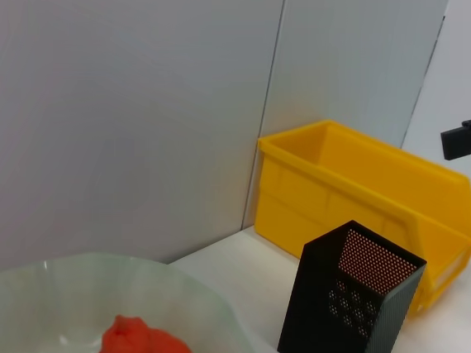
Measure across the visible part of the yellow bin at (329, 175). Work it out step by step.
Actual span ≈ 24.6 cm
Edge pixels: (264, 159), (468, 259)
Apparent span = √((468 − 264)² + (259 − 159)²) = 227 px
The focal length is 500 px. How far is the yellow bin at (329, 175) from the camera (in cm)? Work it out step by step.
Depth = focal length × actual span / apparent span = 500 × 24.6 / 227 = 54.2 cm
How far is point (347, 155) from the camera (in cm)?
62.7
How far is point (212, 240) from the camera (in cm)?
56.6
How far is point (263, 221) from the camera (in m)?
0.581
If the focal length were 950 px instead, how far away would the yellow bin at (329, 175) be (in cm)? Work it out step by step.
Depth = focal length × actual span / apparent span = 950 × 24.6 / 227 = 103.0 cm
